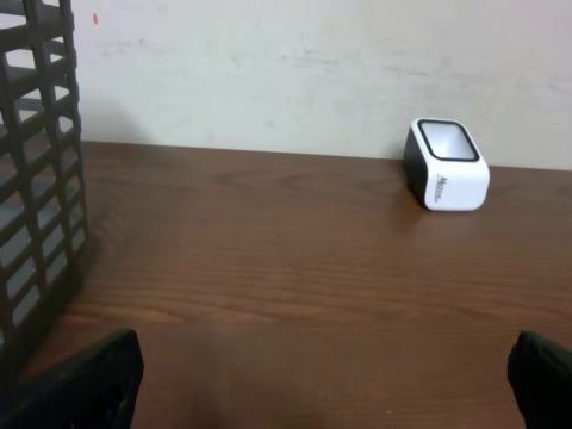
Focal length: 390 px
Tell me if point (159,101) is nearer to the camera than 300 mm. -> no
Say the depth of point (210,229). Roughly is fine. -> The depth is 420 mm.
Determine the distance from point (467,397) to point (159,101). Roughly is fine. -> Close to 507 mm.
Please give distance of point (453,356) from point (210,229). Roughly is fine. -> Estimated: 265 mm.
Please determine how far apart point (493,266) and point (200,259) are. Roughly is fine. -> They're about 304 mm apart.
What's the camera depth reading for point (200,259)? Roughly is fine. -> 378 mm from the camera.
